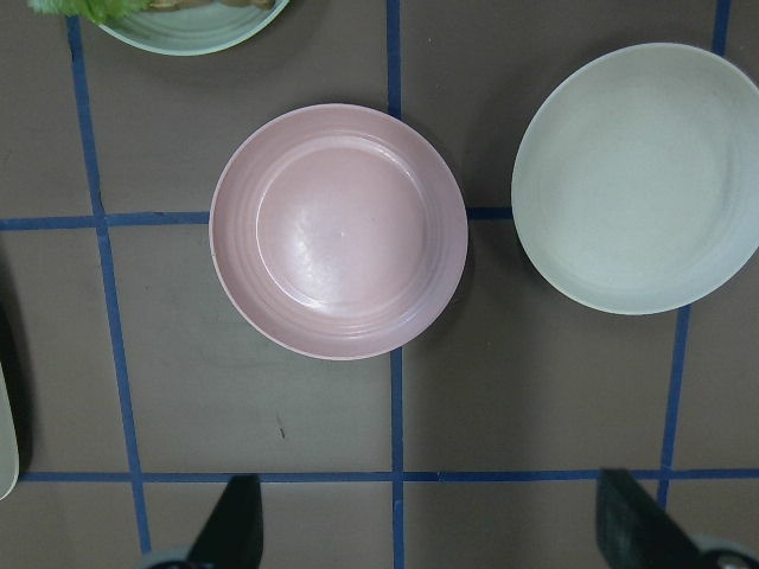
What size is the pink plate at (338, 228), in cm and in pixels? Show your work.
Physical size ≈ 20.1 cm
Opposite edges: (210, 231), (466, 231)
Apparent size = 466 − 210 = 256 px
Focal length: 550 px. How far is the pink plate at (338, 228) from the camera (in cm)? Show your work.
Depth = focal length × physical size / apparent size = 550 × 20.1 / 256 = 43.2 cm
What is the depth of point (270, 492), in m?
0.51
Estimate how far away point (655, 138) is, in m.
0.42
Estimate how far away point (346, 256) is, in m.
0.45
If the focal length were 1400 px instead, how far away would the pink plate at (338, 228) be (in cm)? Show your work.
Depth = focal length × physical size / apparent size = 1400 × 20.1 / 256 = 109.9 cm
